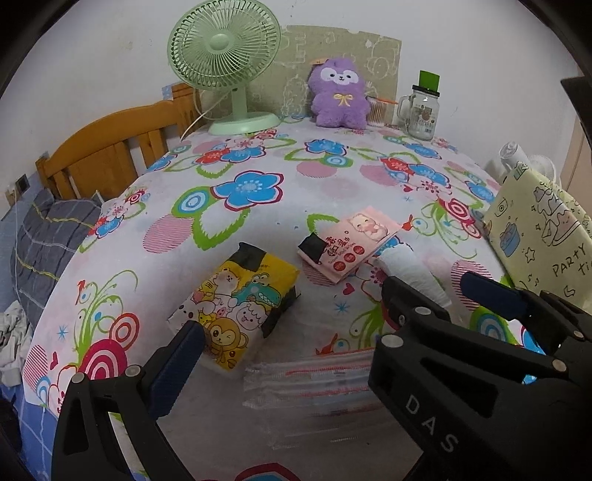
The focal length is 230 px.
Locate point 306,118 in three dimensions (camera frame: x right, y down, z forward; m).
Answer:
(0.021, -0.368, 0.518)

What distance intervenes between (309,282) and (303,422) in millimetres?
92

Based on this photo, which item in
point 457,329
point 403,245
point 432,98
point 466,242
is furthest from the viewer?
point 432,98

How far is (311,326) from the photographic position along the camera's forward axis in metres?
0.135

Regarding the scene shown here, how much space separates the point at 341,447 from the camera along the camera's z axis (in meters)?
0.085

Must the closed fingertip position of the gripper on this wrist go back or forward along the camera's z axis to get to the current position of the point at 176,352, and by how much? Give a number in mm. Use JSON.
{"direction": "back", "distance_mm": 51}

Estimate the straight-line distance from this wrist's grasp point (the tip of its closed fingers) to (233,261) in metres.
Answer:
0.053

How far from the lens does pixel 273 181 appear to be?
10.18 inches

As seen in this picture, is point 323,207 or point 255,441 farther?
point 323,207

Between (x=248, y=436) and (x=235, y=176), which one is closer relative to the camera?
(x=248, y=436)

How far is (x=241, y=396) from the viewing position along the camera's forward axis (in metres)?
0.104

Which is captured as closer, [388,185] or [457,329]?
[457,329]

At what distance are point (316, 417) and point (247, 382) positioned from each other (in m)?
0.042

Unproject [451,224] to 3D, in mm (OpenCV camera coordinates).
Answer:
(171, -38, 210)

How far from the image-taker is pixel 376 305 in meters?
0.145

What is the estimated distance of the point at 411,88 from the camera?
0.463 meters

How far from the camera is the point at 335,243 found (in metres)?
0.171

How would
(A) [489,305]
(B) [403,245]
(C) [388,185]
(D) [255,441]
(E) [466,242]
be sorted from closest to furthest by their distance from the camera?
(D) [255,441]
(A) [489,305]
(B) [403,245]
(E) [466,242]
(C) [388,185]

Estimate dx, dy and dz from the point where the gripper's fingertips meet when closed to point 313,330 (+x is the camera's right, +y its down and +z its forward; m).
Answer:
(0.009, 0.009, 0.003)

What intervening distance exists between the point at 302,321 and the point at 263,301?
3.2 centimetres

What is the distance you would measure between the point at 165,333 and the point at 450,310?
20.1 cm

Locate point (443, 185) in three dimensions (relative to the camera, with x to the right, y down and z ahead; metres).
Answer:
(0.215, -0.109, 0.277)

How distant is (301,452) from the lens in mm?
83

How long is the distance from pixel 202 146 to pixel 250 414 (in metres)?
0.443

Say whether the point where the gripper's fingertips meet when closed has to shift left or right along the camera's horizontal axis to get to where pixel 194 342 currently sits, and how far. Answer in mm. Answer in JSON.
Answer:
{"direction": "left", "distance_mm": 49}

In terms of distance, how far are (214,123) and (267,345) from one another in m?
0.519

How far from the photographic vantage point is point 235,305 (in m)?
0.117
